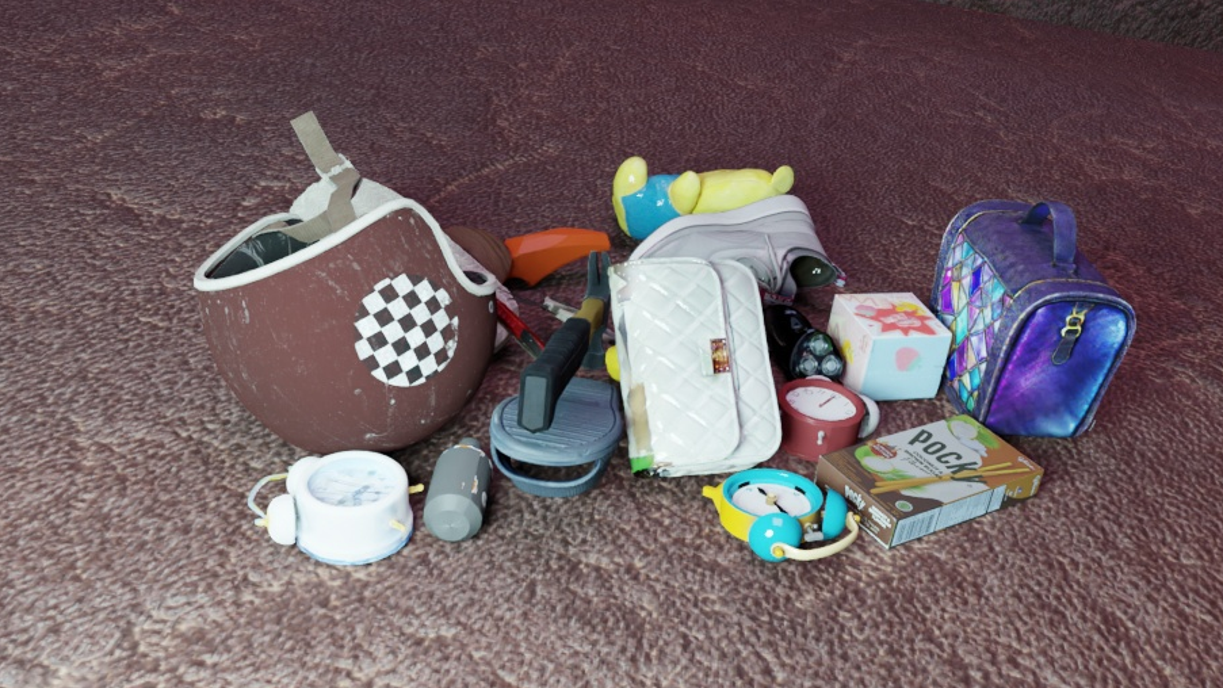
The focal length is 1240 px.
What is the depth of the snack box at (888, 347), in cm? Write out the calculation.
Edges: (826, 330), (949, 330)
Physical span across the line of sight: about 12.6 cm
Span in pixels = 949 - 826 = 123 px
Distance from the camera = focal length * physical span / span in pixels = 1240 * 12.6 / 123 = 127.0 cm
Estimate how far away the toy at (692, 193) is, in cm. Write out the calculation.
Edges: (617, 222), (791, 167)
Physical span across the line of sight: about 21.7 cm
Span in pixels = sqrt((791 - 617)^2 + (222 - 167)^2) = 182 px
Distance from the camera = focal length * physical span / span in pixels = 1240 * 21.7 / 182 = 147.8 cm
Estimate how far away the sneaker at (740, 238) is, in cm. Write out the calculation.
Edges: (629, 260), (813, 220)
Physical span across the line of sight: about 20.8 cm
Span in pixels = sqrt((813 - 629)^2 + (260 - 220)^2) = 188 px
Distance from the camera = focal length * physical span / span in pixels = 1240 * 20.8 / 188 = 137.2 cm
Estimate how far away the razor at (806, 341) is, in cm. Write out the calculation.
Edges: (765, 305), (840, 377)
Physical span across the line of sight: about 10.7 cm
Span in pixels = sqrt((840 - 765)^2 + (377 - 305)^2) = 104 px
Distance from the camera = focal length * physical span / span in pixels = 1240 * 10.7 / 104 = 127.6 cm
